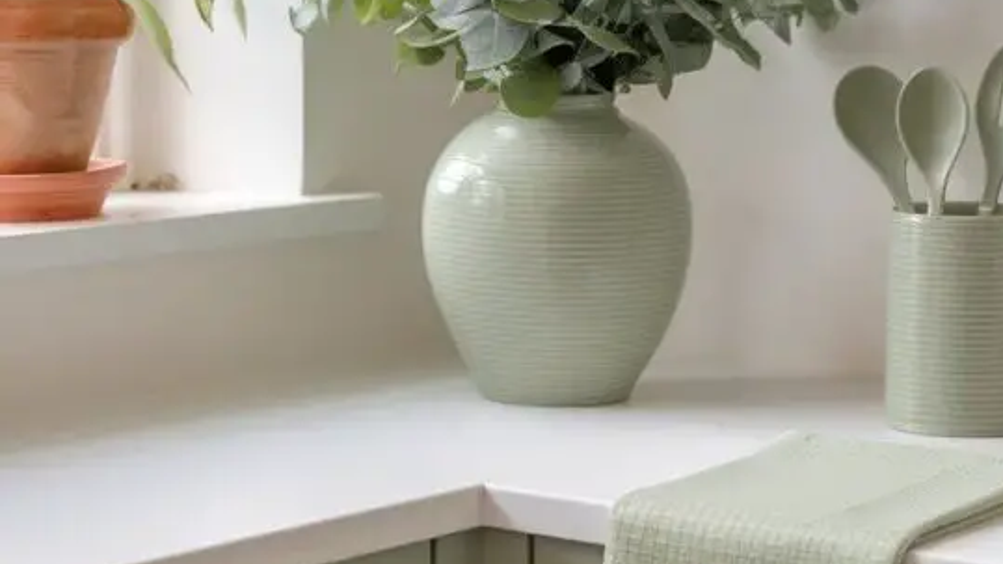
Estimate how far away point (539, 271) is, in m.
1.844
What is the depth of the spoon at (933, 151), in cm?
184.2
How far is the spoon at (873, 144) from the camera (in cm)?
192.4
